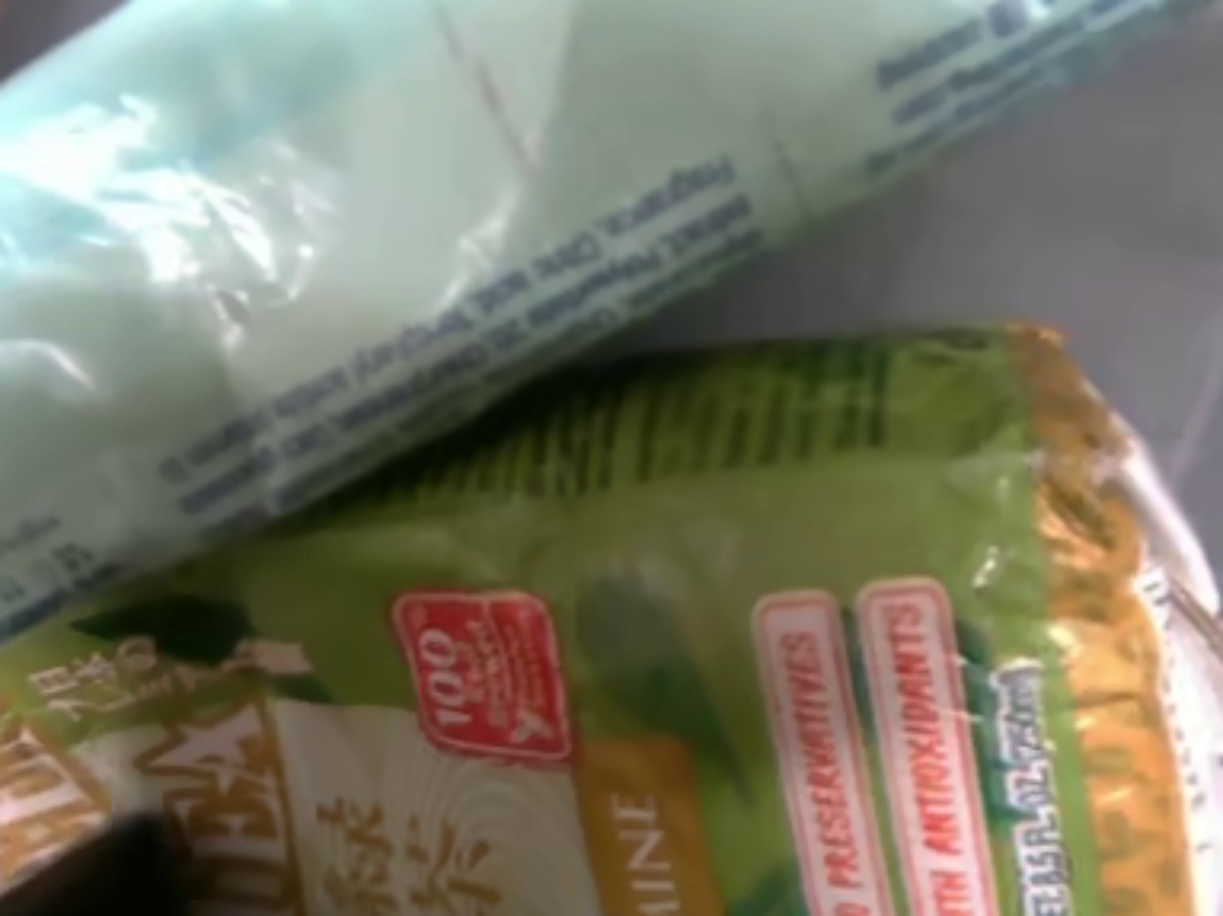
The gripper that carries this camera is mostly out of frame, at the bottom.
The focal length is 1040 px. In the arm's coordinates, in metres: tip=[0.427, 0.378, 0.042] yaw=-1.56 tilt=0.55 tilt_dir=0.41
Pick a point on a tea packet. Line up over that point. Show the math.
Tea packet: pixel (656, 793)
Going straight down, the gripper lands at: (616, 875)
Offset right in the picture: about 0.008 m
Offset up in the picture: about 0.013 m
Picture right, in the arm's axes = (cos(yaw), sin(yaw)) = (cos(-1.56), sin(-1.56)) = (0.011, -1.000)
Picture up, in the arm's axes = (-sin(yaw), cos(yaw)) = (1.000, 0.011)
Move = offset right * picture right + offset up * picture up = 0.008 * (0.011, -1.000) + 0.013 * (1.000, 0.011) = (0.013, -0.008) m
Target = tip + move = (0.427, 0.378) + (0.013, -0.008) = (0.440, 0.370) m
Length of the move = sqrt(0.013^2 + (-0.008)^2) = 0.015 m
Lined up before the move (within 0.02 m)? 0.015 < 0.02, so yes
